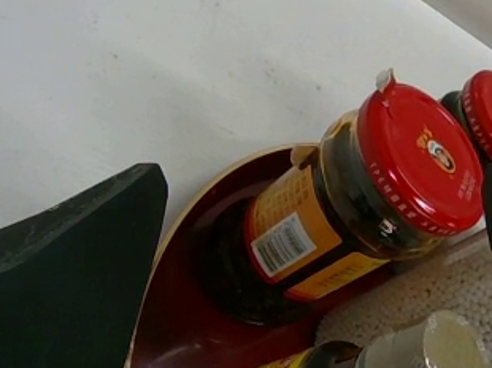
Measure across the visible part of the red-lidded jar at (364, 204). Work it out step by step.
True span ≈ 13.8 cm
Edges: (238, 315), (457, 124)
Apparent span = sqrt((457 - 238)^2 + (315 - 124)^2) = 291 px
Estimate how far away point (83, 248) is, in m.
0.104
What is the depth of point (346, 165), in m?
0.237
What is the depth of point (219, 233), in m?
0.299
